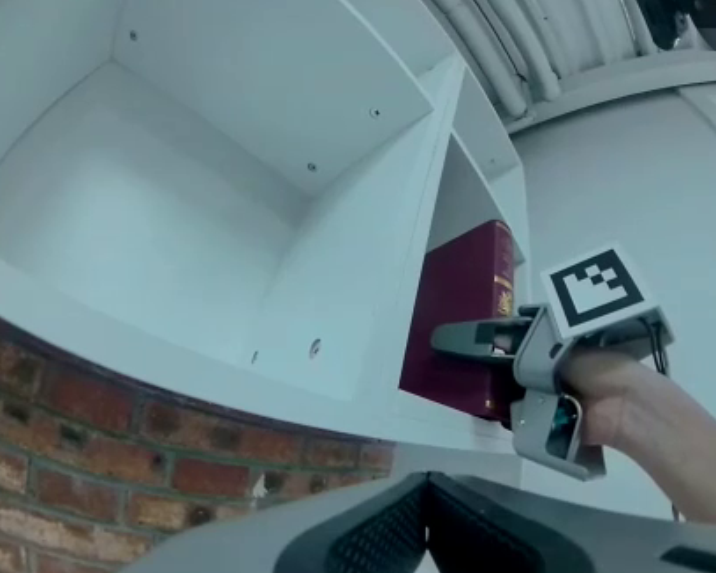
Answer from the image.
The book at (465, 278) lies at roughly 11in from the camera.
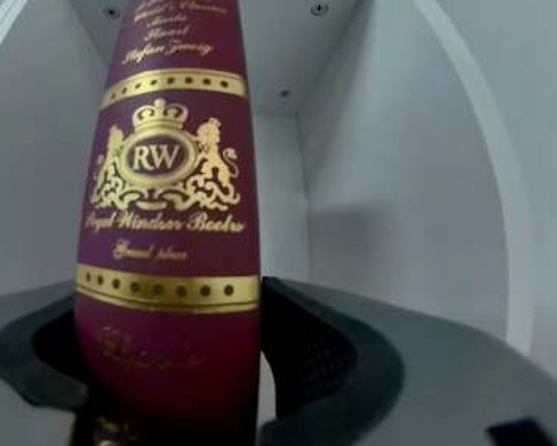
The book at (165, 223) lies at roughly 2in from the camera.
